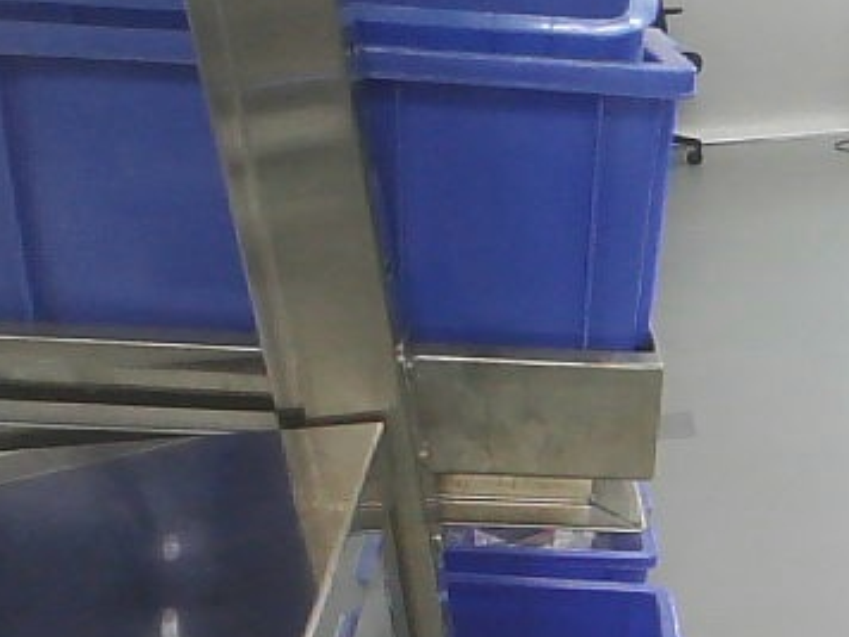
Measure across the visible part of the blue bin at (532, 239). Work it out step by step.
True span ≈ 15.1 cm
Opposite edges: (523, 57), (538, 345)
Span in pixels = √((538 - 523)² + (345 - 57)²) = 288 px
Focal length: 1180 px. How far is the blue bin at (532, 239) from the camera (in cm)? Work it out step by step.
Distance = focal length × true span / span in pixels = 1180 × 15.1 / 288 = 61.9 cm
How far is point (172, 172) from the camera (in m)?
0.60
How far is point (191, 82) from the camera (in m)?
0.58
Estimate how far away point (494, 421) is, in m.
0.64
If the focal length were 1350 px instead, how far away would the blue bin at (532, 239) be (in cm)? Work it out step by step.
Distance = focal length × true span / span in pixels = 1350 × 15.1 / 288 = 70.8 cm
